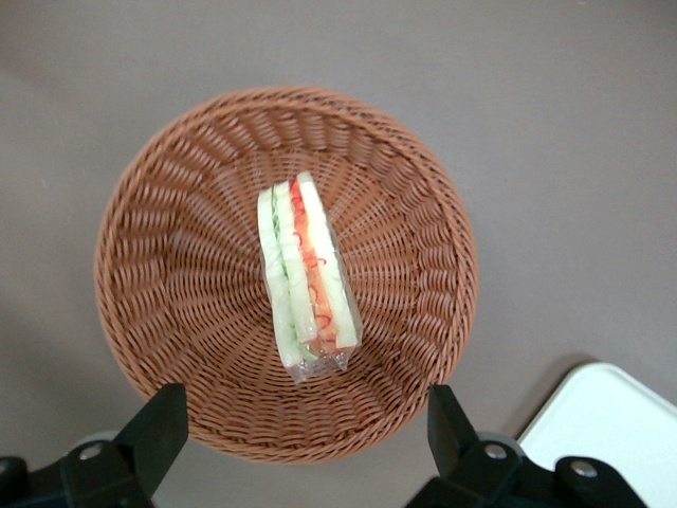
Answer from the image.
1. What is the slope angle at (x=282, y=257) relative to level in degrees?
35°.
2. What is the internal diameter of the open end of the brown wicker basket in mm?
271 mm.
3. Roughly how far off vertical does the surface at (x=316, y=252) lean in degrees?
58°.
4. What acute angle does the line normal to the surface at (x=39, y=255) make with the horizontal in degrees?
90°.
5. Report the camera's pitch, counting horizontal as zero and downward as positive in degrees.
84°.
